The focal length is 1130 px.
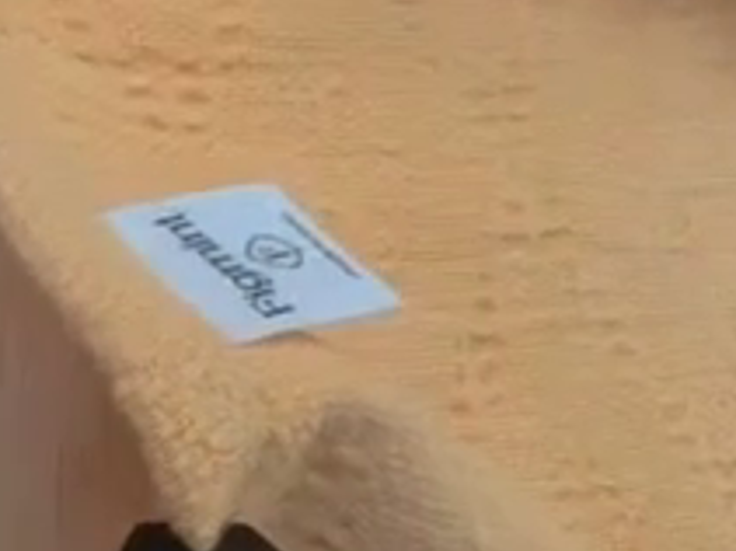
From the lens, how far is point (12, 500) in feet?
0.52

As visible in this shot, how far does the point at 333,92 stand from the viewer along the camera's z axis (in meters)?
0.19

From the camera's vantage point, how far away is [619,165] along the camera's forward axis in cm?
21.8

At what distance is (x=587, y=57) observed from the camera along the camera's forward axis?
22.3cm

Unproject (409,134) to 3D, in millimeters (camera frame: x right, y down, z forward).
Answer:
(6, -23, 196)

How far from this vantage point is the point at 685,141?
0.23 meters

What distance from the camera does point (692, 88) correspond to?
23.4 centimetres

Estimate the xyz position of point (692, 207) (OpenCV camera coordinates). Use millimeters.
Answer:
(56, -11, 223)

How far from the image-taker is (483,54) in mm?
211

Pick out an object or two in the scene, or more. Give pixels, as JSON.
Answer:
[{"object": "white label", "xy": [252, 263]}]

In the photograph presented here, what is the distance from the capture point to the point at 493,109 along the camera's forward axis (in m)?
0.21
